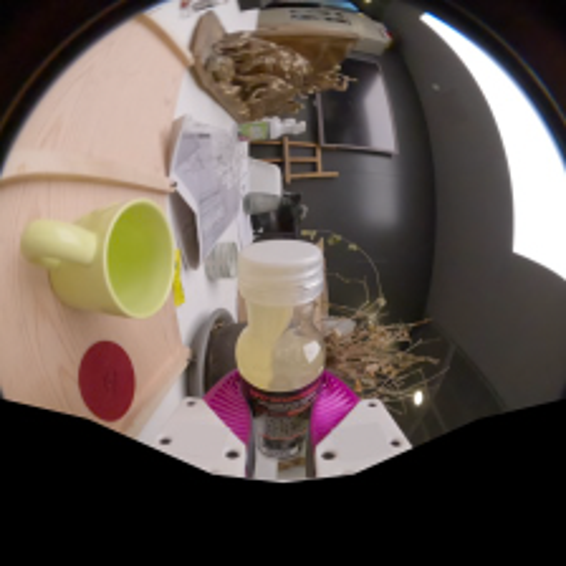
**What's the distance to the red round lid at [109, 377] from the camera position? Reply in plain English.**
The camera is 0.154 m from the red round lid at [109, 377].

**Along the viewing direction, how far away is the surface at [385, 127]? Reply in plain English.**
Roughly 1.823 m.

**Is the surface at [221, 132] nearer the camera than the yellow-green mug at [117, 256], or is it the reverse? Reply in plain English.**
The yellow-green mug at [117, 256], it seems.

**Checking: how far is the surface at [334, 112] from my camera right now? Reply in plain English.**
1.803 m, roughly.

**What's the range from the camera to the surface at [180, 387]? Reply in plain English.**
It's about 0.308 m away.

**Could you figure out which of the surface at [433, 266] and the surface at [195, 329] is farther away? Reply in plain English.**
The surface at [433, 266], it's more distant.

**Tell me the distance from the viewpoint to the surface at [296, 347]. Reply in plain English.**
I'd estimate 0.095 m.

